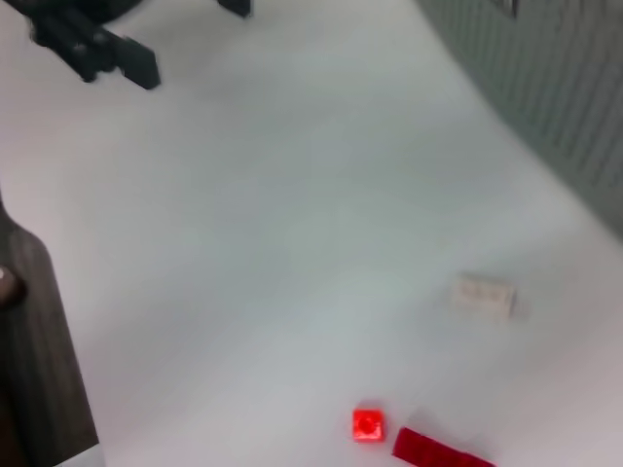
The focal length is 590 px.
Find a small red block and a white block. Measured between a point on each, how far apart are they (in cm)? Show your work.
Small red block: at (367, 424), depth: about 32.8 cm
White block: at (482, 294), depth: about 34.8 cm
Offset in the image plane: about 9.9 cm
Depth offset = 34.8 - 32.8 = 2.0 cm
Total distance = sqrt(offset in the image plane^2 + depth offset^2) = sqrt(9.9^2 + 2.0^2) = 10.1 cm
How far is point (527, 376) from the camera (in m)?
0.329
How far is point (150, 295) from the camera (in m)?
0.398
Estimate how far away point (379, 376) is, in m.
0.345
